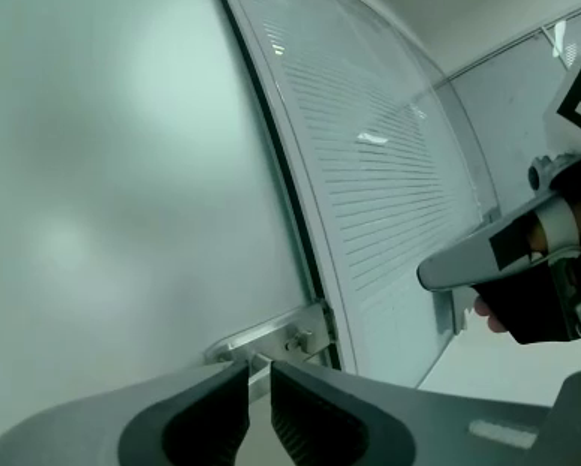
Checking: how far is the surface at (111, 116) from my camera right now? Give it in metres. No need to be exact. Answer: Approximately 0.21 m.
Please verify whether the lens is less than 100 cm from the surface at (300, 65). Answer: Yes.
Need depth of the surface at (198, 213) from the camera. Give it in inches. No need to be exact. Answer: About 10 in.
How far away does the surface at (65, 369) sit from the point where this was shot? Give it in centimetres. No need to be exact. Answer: Roughly 13 cm from the viewpoint.
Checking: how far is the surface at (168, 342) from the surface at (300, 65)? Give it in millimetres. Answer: Approximately 573 mm.
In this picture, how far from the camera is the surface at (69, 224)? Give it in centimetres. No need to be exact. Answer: 16 cm, roughly.
